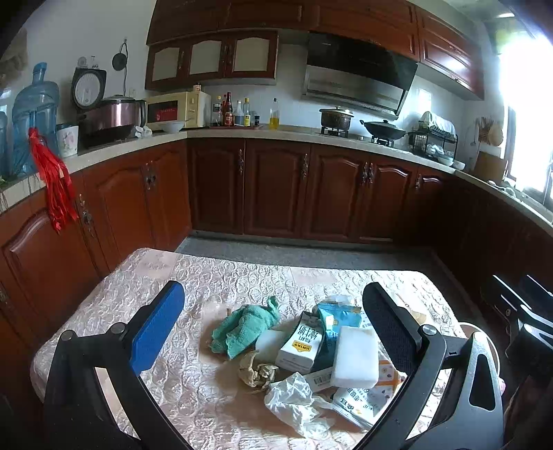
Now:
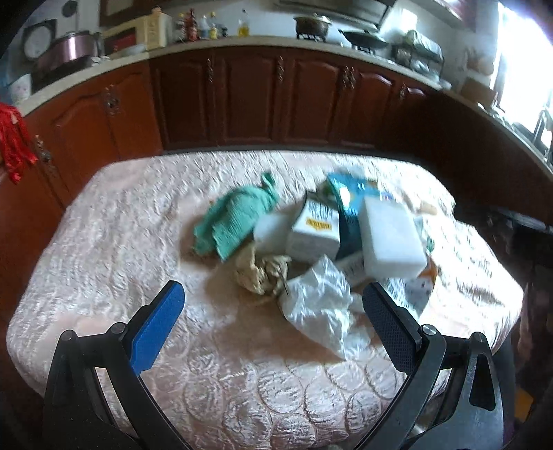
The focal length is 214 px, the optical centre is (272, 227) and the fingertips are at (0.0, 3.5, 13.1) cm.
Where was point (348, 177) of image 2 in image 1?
[335, 306]
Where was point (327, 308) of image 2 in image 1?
[293, 403]
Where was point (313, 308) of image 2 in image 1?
[284, 402]
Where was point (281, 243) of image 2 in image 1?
[274, 355]
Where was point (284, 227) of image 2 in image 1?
[278, 343]
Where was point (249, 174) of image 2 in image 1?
[261, 289]
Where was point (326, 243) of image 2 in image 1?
[304, 360]
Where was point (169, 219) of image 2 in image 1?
[194, 318]
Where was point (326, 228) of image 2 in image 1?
[306, 350]
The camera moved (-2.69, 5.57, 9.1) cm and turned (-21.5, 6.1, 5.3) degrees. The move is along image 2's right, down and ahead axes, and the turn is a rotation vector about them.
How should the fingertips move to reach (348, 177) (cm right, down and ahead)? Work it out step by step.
In image 1: (335, 306)
Lens distortion: too large to triangulate
Depth by eye ≈ 25.6 cm
Right of the camera ≈ 9.6 cm
Down from the camera ≈ -6.4 cm
Offset = (right, down, depth) − fingertips = (9.6, -6.4, 25.6) − (0.0, 3.5, 13.1) = (9.6, -9.9, 12.5) cm
If I closed now, would that point be between the fingertips? no
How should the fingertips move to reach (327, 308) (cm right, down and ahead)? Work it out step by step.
In image 1: (293, 403)
Lens distortion: too large to triangulate
Depth by eye ≈ 15.8 cm
Right of the camera ≈ 4.3 cm
Down from the camera ≈ 6.4 cm
Offset = (right, down, depth) − fingertips = (4.3, 6.4, 15.8) − (0.0, 3.5, 13.1) = (4.3, 2.9, 2.7) cm
If I closed now, would that point be between the fingertips? no
